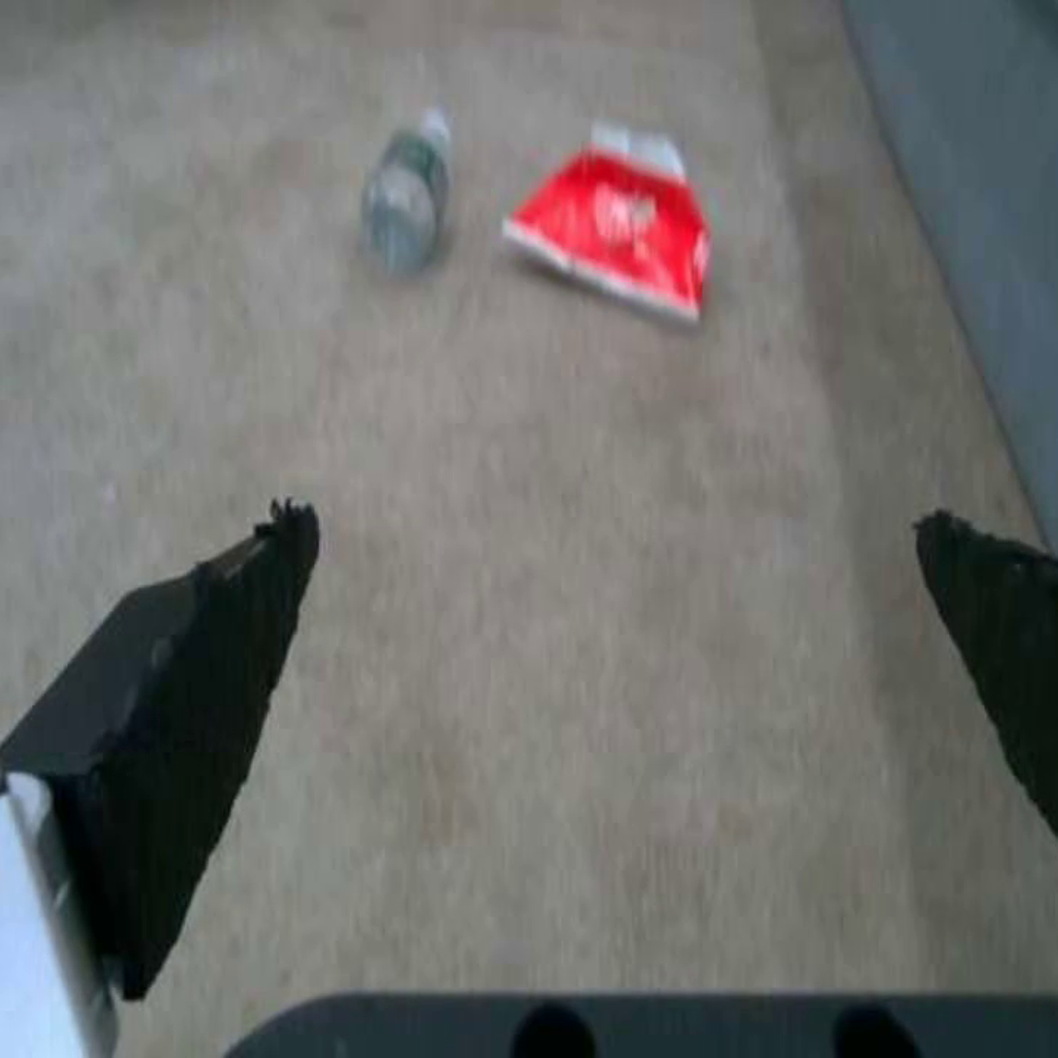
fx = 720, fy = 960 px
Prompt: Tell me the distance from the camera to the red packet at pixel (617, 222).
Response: approx. 568 millimetres

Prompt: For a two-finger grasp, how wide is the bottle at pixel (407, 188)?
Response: approx. 66 millimetres

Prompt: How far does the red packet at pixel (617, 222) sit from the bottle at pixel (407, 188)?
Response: approx. 165 millimetres

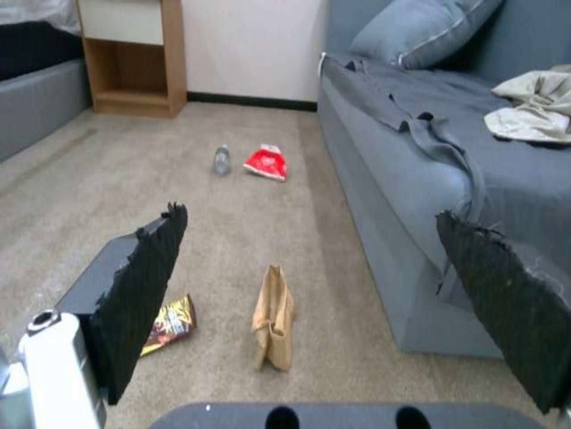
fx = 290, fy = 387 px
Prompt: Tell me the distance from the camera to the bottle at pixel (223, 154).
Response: approx. 1092 millimetres

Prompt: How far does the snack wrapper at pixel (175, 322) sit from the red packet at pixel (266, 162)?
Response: approx. 646 millimetres

